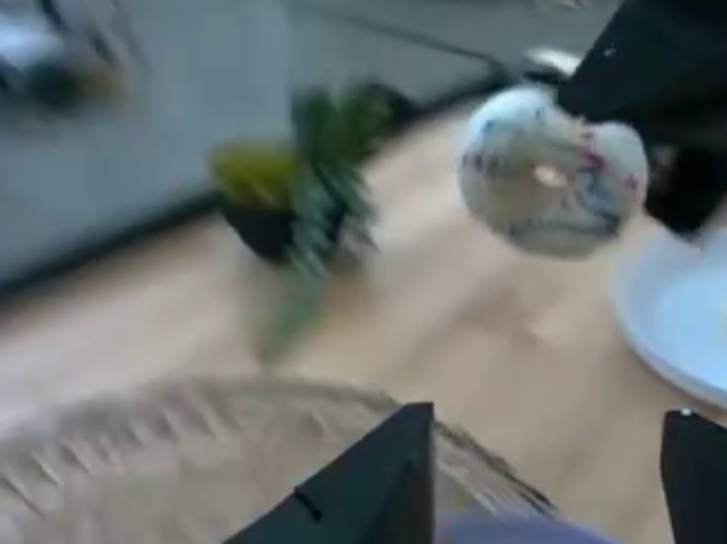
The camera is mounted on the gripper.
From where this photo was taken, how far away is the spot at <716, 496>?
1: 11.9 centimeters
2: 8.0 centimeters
2
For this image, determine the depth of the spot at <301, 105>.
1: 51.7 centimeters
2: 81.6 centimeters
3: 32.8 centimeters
1
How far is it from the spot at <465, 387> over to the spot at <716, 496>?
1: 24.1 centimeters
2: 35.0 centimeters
2
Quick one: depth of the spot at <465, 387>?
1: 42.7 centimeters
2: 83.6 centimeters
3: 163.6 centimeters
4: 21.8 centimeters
1
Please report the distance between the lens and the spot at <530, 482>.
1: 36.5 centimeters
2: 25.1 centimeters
1
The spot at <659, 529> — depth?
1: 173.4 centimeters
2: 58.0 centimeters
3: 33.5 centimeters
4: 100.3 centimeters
3
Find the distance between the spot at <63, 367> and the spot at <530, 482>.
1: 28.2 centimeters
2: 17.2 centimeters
1
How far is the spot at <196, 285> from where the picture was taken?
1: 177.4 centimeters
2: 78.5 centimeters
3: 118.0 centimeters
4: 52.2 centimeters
4
